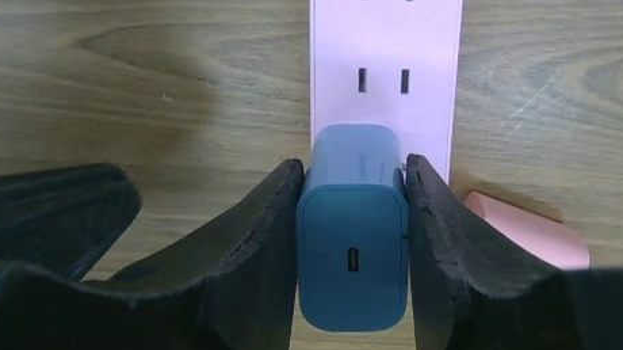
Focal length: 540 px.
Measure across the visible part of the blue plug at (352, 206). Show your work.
Physical span: about 5.4 cm
Endpoints: (352, 125), (352, 331)
Span in the image = 331 - 125 = 206 px
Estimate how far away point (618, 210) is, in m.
0.206
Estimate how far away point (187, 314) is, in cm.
6.0
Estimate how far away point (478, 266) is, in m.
0.076
